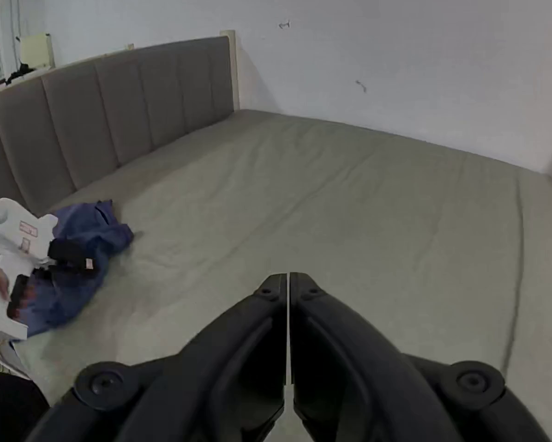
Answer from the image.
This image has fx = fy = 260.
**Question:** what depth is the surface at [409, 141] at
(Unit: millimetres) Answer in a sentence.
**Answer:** The distance between the lens and the surface at [409, 141] is 839 mm.

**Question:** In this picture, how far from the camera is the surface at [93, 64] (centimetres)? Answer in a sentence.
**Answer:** The distance from the camera to the surface at [93, 64] is 53.8 cm.

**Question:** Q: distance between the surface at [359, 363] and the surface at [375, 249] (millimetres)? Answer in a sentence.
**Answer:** The vector from the surface at [359, 363] to the surface at [375, 249] has a length of 444 mm.

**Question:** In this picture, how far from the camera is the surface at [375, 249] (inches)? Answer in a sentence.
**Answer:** The z-distance from the camera to the surface at [375, 249] is 18.6 in.

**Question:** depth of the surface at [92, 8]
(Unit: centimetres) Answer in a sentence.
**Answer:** The estimated depth of the surface at [92, 8] from the camera is 133.5 cm.

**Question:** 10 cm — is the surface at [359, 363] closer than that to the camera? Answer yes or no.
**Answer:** yes

